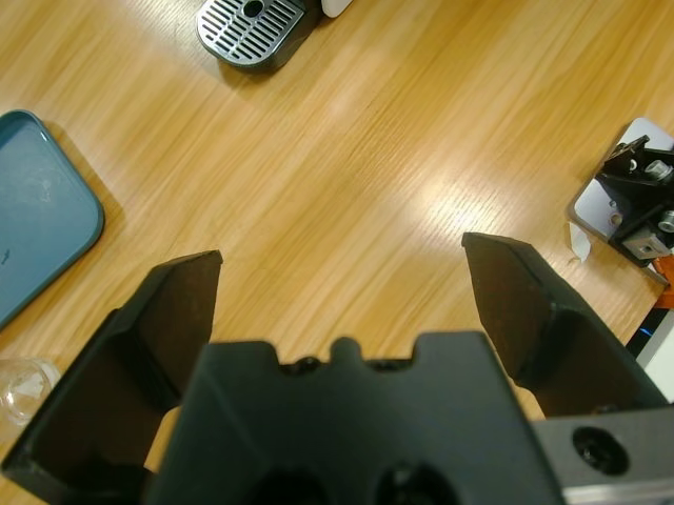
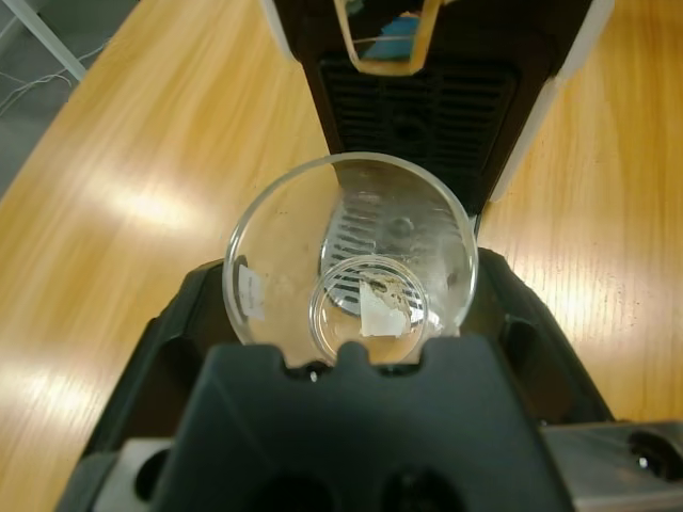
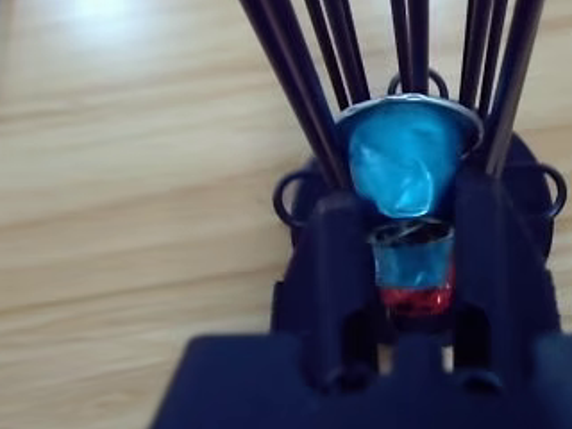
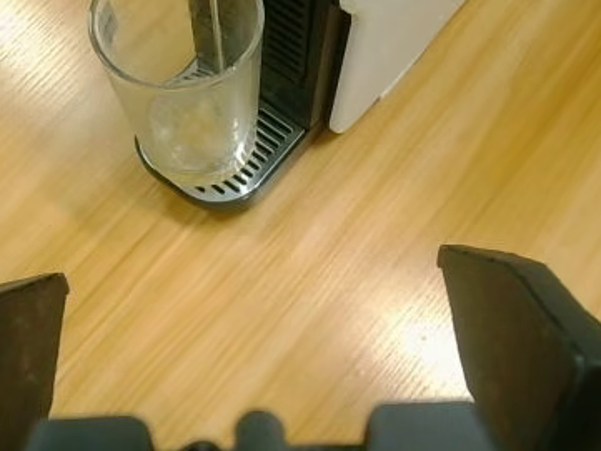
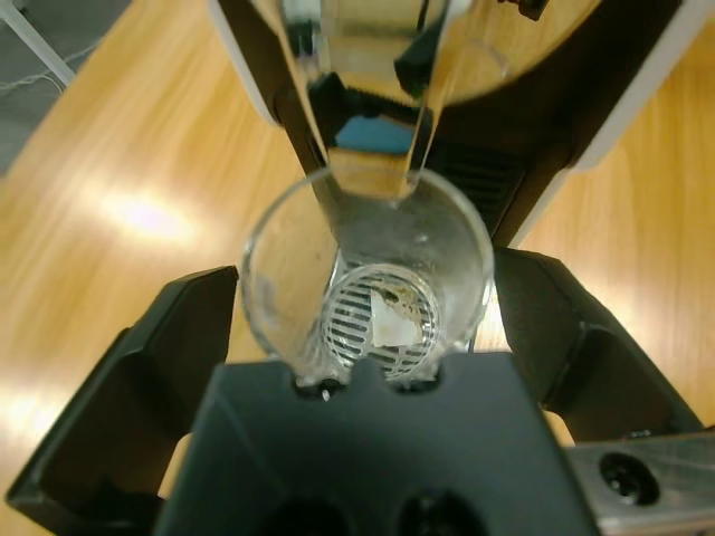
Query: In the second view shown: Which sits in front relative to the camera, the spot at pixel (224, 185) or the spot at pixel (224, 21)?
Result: spot at pixel (224, 185)
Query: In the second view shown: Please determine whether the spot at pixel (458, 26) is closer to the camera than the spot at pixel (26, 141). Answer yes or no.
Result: yes
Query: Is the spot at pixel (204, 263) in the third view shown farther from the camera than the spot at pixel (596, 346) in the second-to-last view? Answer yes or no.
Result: yes
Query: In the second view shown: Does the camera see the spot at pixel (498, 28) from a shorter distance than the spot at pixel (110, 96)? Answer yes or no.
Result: yes
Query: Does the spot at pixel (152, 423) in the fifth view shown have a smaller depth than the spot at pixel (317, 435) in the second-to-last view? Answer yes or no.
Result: yes
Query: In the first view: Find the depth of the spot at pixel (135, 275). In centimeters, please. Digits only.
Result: 29.0
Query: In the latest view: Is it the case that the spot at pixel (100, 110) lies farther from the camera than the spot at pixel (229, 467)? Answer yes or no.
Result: yes
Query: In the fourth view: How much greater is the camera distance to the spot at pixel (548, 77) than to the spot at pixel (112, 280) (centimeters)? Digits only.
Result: 8.5
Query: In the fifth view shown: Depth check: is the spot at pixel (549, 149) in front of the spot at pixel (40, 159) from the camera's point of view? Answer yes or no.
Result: yes
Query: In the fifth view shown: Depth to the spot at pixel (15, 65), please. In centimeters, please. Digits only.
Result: 168.4
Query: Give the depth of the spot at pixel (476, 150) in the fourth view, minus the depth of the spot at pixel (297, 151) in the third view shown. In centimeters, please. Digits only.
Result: 8.8
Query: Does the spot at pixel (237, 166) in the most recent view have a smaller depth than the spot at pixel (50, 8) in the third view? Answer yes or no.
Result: yes
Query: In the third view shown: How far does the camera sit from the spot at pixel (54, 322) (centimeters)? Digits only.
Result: 24.6
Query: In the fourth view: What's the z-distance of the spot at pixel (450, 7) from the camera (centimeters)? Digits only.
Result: 35.2
